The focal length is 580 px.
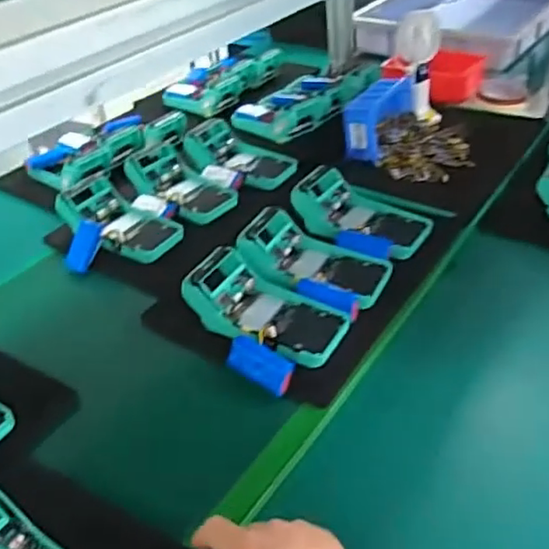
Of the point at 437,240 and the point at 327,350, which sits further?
the point at 437,240

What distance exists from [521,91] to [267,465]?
2.853 ft

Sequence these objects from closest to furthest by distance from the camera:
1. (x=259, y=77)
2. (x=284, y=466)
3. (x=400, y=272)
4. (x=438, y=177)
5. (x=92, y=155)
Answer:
(x=284, y=466), (x=400, y=272), (x=438, y=177), (x=92, y=155), (x=259, y=77)

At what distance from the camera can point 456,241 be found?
75.9 centimetres

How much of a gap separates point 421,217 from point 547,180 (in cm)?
16.8

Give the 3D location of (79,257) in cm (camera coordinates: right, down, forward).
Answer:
(-25.1, -2.3, 75.3)

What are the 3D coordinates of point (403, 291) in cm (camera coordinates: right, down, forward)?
(15.1, 1.9, 68.0)

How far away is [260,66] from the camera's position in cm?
122.0

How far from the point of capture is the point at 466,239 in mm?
765

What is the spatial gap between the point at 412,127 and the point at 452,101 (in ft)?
0.585

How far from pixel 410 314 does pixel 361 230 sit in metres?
0.134

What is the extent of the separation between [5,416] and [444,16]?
137.0 cm

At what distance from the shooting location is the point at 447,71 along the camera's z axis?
1.076 metres

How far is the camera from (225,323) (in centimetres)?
61.9

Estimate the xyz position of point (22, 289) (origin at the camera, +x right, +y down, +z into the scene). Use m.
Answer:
(-0.330, 0.020, 0.766)

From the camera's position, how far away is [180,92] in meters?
1.173

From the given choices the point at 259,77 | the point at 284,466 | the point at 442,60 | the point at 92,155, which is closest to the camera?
the point at 284,466

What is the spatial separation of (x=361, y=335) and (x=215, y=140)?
0.443 metres

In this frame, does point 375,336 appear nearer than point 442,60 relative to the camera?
Yes

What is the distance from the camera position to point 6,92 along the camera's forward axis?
0.857 feet

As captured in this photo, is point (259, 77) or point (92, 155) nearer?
point (92, 155)

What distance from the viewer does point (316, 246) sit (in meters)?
0.724

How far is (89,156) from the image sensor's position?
0.946 metres
